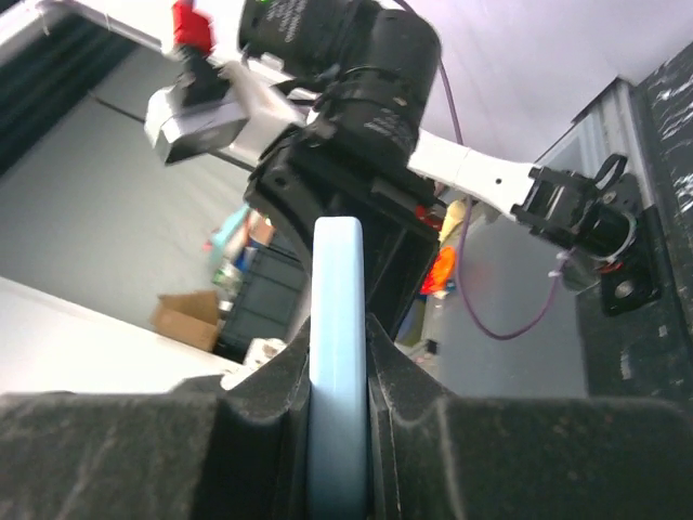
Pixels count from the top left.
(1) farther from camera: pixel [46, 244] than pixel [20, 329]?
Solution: yes
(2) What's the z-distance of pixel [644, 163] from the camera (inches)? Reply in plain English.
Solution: The range from the camera to pixel [644, 163] is 21.6in.
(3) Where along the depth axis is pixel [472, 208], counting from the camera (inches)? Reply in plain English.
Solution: From the lens, pixel [472, 208] is about 40.6in away.
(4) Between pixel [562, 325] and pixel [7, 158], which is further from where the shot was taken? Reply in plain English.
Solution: When pixel [7, 158] and pixel [562, 325] are compared by camera distance, the farther is pixel [7, 158].
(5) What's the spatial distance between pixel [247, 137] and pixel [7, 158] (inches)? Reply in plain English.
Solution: The straight-line distance between pixel [247, 137] and pixel [7, 158] is 126.7in.
